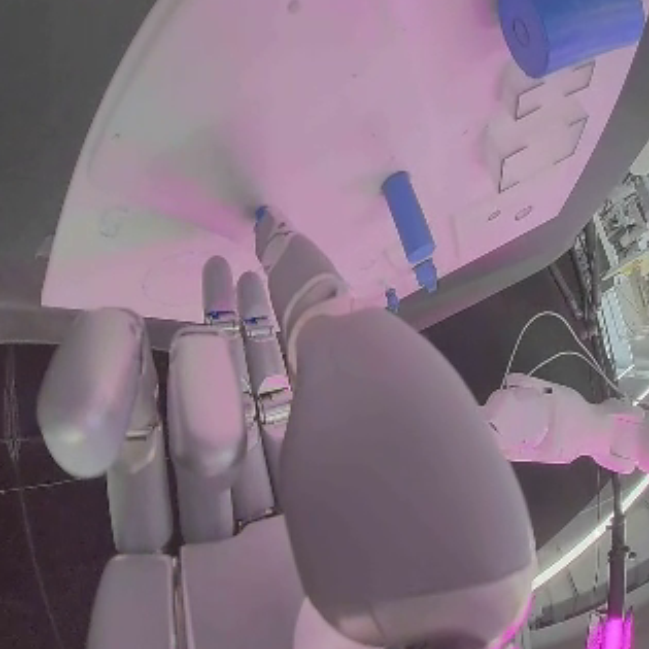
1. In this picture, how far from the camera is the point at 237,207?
About 13.9 centimetres.
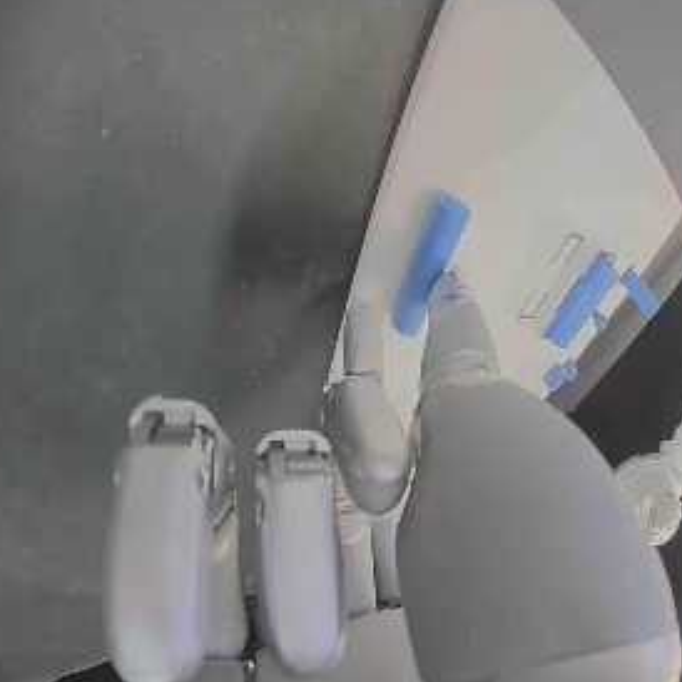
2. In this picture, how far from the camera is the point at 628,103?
About 12.1 centimetres.
